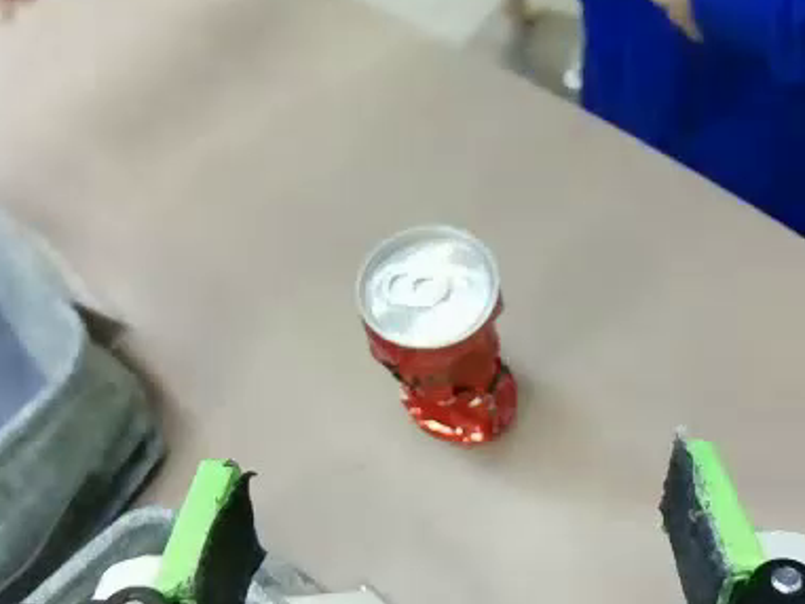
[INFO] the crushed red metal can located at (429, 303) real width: 0.046 metres
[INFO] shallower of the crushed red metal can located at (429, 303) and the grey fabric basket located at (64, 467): the crushed red metal can
